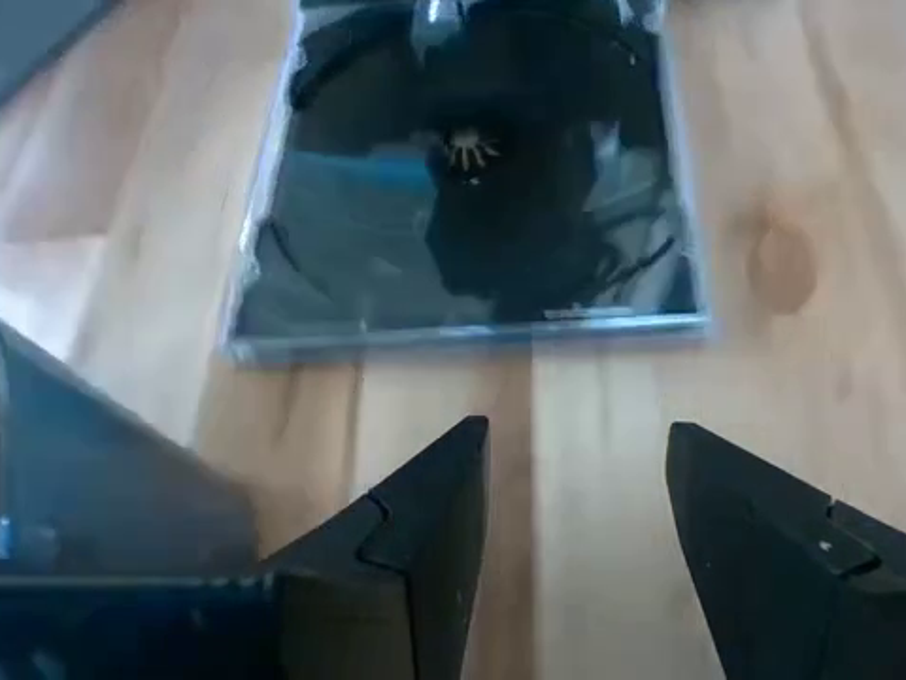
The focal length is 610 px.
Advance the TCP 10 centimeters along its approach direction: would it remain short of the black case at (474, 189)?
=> no
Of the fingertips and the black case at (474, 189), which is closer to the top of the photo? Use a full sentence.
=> The black case at (474, 189) is closer to the top edge than the fingertips.
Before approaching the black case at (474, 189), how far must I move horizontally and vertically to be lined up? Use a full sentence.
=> You point straight at the black case at (474, 189) after moving 2.7 centimeters left and 3.8 centimeters up.
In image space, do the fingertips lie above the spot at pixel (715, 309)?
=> No.
